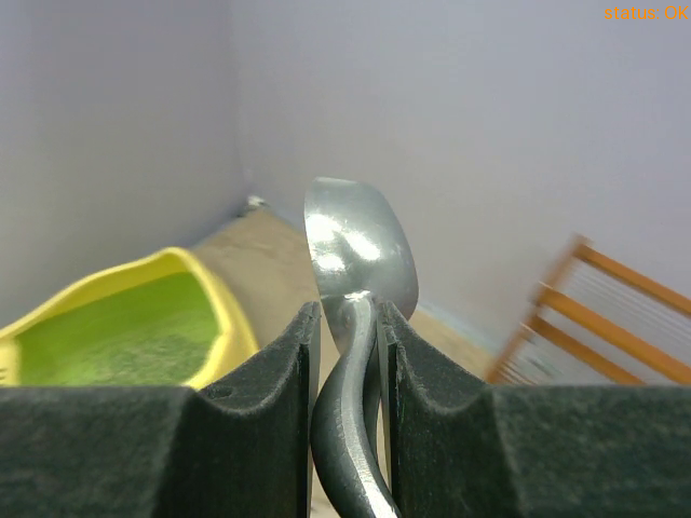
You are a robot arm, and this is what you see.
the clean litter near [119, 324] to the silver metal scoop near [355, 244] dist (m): 0.633
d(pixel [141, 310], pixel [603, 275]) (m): 0.653
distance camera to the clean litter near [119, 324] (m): 0.669
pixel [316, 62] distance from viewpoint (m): 0.633
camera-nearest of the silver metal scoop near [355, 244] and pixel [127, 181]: silver metal scoop near [355, 244]
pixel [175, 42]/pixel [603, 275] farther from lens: pixel [175, 42]
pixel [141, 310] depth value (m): 0.674
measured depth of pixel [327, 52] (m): 0.610
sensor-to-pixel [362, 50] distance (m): 0.571
